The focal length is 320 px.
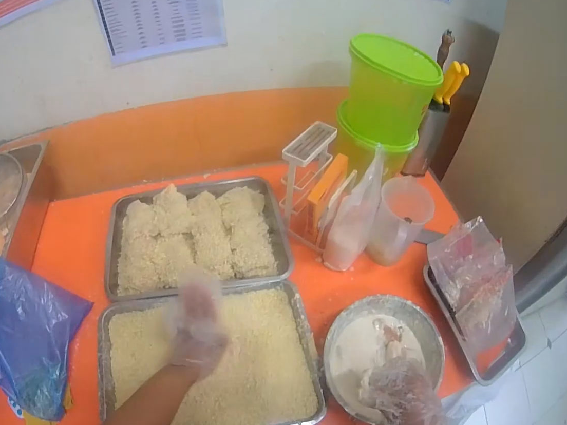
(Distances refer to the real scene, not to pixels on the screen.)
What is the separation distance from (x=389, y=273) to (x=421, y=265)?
0.09 m

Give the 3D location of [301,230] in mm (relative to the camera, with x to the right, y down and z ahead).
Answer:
(41, 41, 715)

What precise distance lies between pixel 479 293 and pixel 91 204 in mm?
935

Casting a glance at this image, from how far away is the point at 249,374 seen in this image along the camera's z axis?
1.565ft

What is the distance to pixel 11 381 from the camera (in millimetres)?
332

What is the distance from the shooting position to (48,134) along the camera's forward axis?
2.290 ft

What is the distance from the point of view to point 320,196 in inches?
21.60

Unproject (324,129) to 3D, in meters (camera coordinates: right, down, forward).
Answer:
(0.089, -0.171, 0.640)

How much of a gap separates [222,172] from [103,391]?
0.59 meters

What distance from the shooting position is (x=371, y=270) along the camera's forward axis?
2.205ft

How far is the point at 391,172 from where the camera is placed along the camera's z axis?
2.425 feet

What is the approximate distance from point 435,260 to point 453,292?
0.238 ft

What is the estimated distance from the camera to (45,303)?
457 millimetres

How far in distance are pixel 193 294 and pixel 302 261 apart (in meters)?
0.29

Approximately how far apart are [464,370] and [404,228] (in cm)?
45.5

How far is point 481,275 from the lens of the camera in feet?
1.75

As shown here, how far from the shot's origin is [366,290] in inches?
25.20

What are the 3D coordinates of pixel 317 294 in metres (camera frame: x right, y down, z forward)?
(0.074, 0.166, 0.635)
